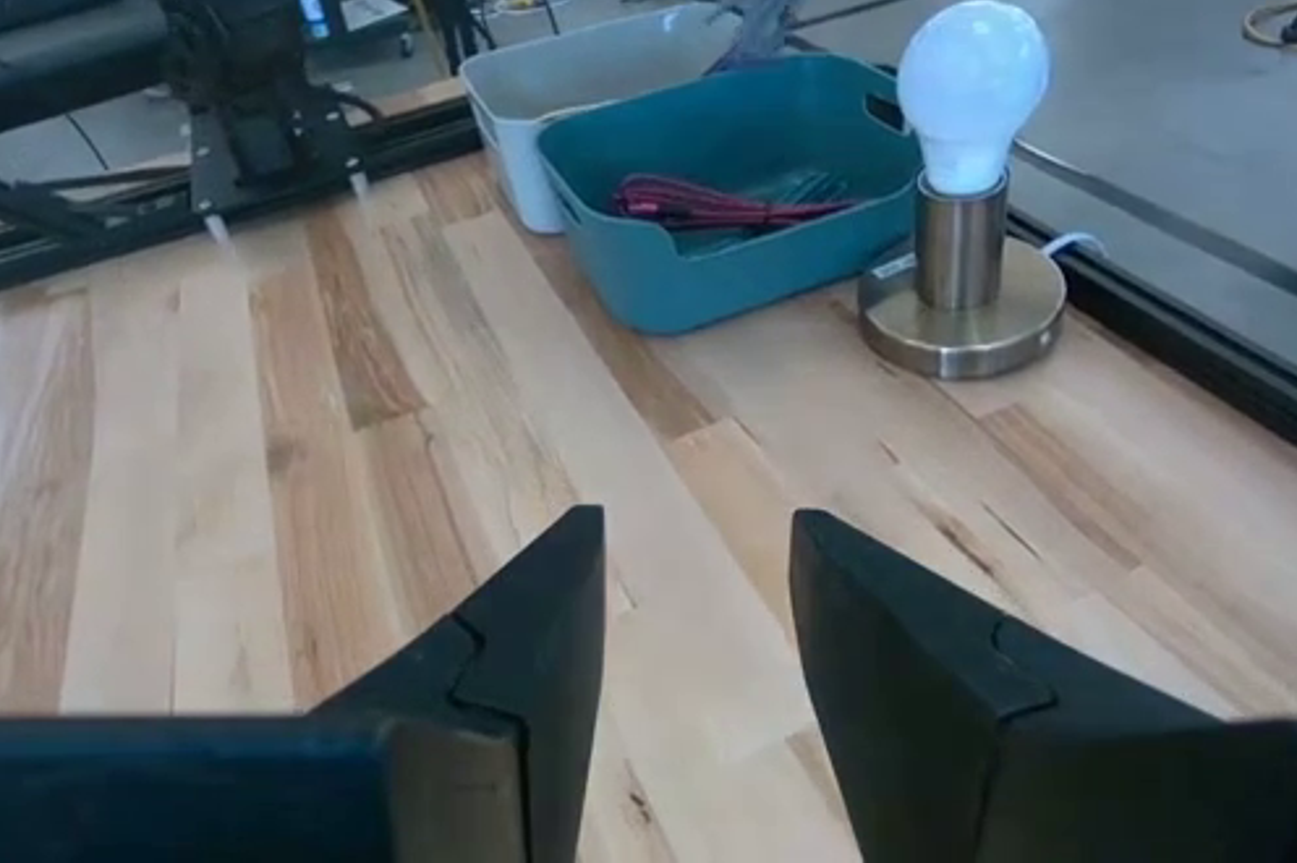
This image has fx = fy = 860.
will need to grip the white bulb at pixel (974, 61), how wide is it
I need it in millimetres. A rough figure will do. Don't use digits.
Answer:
fifty-six millimetres
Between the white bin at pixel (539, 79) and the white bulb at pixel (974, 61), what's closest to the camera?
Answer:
the white bulb
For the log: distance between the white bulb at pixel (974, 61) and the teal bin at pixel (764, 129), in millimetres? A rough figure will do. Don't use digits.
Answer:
two hundred eleven millimetres
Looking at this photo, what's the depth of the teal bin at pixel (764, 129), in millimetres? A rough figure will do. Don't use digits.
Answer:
five hundred thirty-five millimetres
